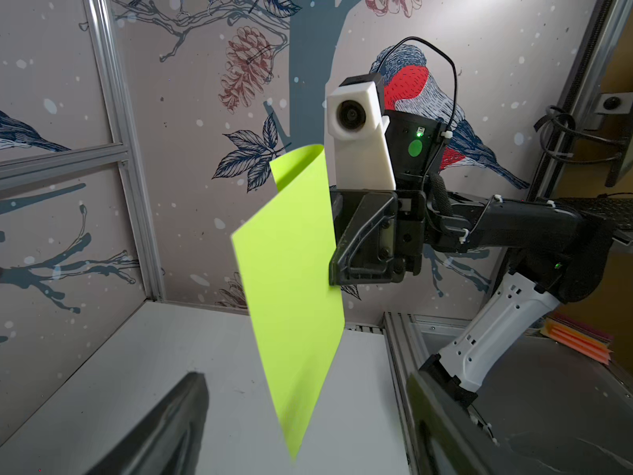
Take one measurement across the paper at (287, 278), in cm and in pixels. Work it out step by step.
Physical size ≈ 13.3 cm
Edges: (274, 161), (306, 431)
Apparent size = sqrt((306 - 274)^2 + (431 - 161)^2) = 272 px
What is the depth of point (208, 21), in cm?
57.1
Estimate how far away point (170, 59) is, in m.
0.605
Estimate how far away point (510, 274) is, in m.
0.436
